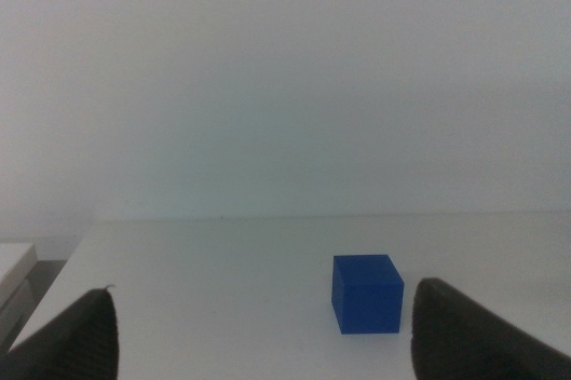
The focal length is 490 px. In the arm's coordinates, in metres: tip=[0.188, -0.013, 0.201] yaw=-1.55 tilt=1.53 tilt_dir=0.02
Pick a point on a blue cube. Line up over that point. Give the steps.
Blue cube: pixel (368, 292)
Spot straight below the gripper: below the image
Offset right in the image ~ 0.100 m
Offset up in the image ~ 0.248 m
Image right, in the arm's axes = (cos(yaw), sin(yaw)) = (cos(-1.55), sin(-1.55)) = (0.021, -1.000)
Image up, in the arm's axes = (-sin(yaw), cos(yaw)) = (1.000, 0.021)
Move = offset right * image right + offset up * image up = 0.100 * (0.021, -1.000) + 0.248 * (1.000, 0.021) = (0.250, -0.095) m
Goal = tip + move = (0.188, -0.013) + (0.250, -0.095) = (0.438, -0.108) m
Distance to move = sqrt(0.250**2 + (-0.095)**2) = 0.267 m
Lined up before the move (within 0.02 m)? 0.267 >= 0.02, so no
